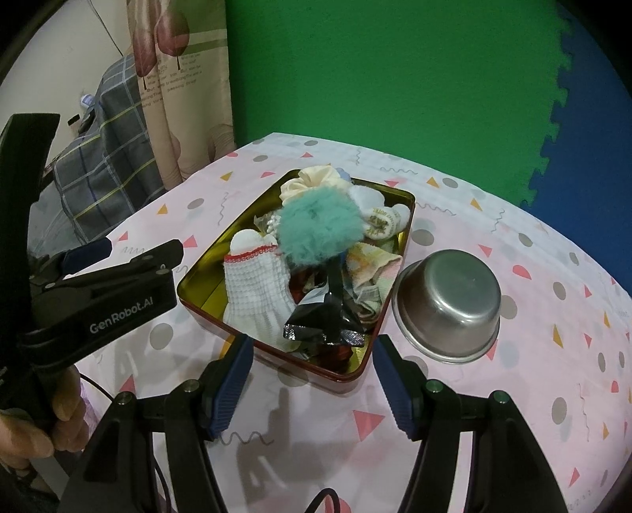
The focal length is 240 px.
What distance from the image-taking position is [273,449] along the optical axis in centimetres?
15.0

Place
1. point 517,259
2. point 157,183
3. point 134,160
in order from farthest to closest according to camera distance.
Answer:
point 157,183, point 134,160, point 517,259

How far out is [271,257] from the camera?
0.177 metres

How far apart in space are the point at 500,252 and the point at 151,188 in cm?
94.7

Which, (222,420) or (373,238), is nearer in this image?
(222,420)

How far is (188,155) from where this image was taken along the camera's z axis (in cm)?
47.2

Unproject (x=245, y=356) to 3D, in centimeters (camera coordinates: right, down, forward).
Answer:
(-3.0, 3.9, 10.3)

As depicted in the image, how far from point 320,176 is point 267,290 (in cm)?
14.9

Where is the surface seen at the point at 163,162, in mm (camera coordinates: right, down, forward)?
(-363, -269, 468)

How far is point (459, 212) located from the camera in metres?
0.316

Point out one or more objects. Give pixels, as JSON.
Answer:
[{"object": "thin black cable", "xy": [96, 385]}]

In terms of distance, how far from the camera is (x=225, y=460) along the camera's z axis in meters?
0.142

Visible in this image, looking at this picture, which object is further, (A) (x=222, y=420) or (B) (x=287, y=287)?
(B) (x=287, y=287)

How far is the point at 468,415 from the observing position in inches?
2.41

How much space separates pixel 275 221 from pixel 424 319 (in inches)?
7.11

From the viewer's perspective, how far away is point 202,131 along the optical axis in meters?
0.474

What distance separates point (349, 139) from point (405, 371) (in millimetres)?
520

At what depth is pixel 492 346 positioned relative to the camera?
0.609 ft
